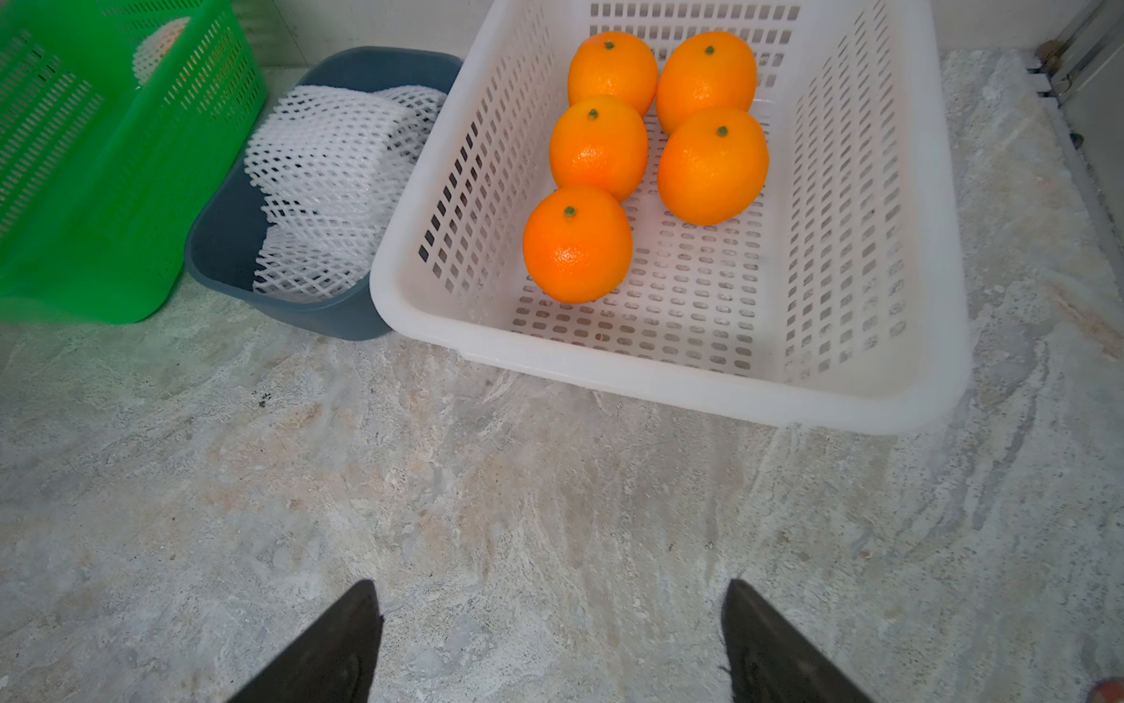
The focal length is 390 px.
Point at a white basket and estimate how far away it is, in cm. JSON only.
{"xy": [668, 377], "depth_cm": 16.8}
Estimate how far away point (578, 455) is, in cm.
26.4
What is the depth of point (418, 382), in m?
0.298
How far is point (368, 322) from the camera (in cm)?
28.8
